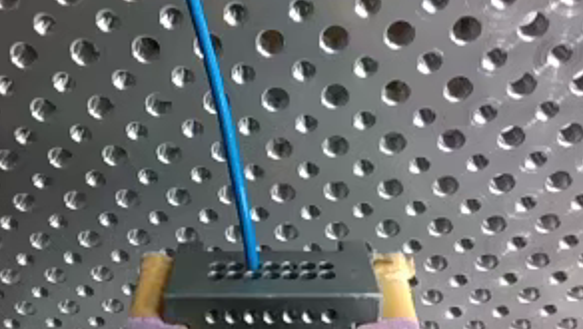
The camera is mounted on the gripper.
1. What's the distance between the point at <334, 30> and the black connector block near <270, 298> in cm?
Around 11.2cm.
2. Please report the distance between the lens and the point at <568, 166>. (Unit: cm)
Somewhere near 22.0cm.
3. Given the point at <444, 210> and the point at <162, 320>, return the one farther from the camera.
The farther one is the point at <444, 210>.
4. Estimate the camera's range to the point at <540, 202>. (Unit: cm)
Maybe 22.9cm.
